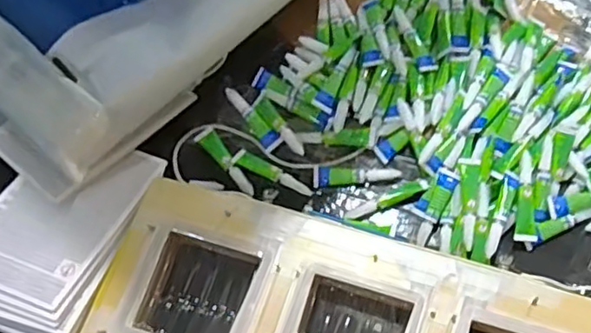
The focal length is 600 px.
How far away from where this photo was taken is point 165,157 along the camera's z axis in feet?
1.997

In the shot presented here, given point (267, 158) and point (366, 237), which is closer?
point (366, 237)

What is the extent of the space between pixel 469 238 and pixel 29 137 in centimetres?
41.0

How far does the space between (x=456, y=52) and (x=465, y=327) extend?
0.890 feet

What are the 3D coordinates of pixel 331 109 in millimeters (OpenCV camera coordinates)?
(37, -54, 583)

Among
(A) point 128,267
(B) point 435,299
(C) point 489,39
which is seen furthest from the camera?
(C) point 489,39

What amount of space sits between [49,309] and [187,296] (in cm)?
10.6

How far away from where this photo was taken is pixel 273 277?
50.4 cm

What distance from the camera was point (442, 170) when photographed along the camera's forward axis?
0.544m

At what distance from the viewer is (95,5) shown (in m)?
0.565

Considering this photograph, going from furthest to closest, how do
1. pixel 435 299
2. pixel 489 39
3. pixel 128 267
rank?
pixel 489 39 > pixel 128 267 > pixel 435 299

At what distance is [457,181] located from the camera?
1.747ft

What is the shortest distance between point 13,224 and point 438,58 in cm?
41.8

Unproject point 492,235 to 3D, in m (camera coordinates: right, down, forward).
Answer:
(0.176, 0.061, 0.513)

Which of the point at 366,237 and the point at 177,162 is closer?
the point at 366,237

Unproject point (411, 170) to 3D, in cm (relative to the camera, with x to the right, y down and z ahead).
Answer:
(11.3, 0.4, 56.9)

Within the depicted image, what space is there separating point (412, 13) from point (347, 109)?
12.8cm

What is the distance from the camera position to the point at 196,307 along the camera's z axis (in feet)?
1.677

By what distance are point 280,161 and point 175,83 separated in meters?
0.122

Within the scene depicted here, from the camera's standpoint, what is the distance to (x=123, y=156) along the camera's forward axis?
59.0 centimetres

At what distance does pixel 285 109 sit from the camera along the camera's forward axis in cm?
60.8

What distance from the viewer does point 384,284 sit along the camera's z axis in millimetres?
489

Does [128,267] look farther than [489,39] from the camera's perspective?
No
